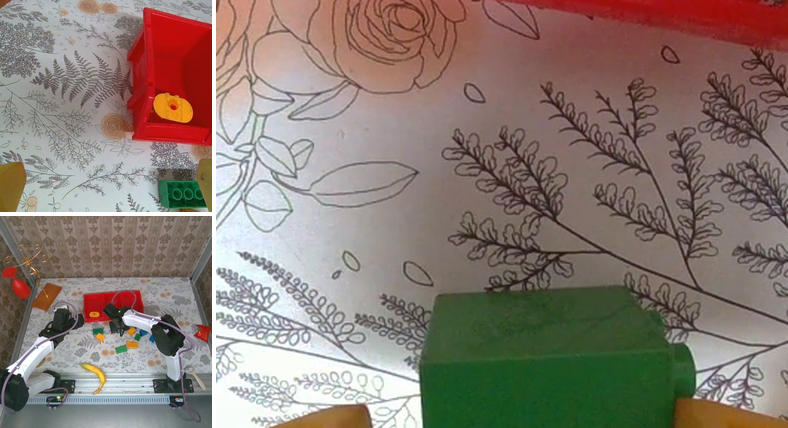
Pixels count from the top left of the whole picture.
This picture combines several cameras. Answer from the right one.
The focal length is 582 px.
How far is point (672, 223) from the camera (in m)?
0.116
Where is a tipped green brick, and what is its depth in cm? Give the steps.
Pixel: (549, 411)
Endpoints: (423, 422), (674, 405)
Size in the image = √((674 - 423)² + (422 - 405)²) = 252 px
True size ≈ 3.9 cm
Depth = focal length × true size / size in the image = 582 × 3.9 / 252 = 9.0 cm
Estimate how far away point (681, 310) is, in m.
0.119
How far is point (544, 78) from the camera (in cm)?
10.9
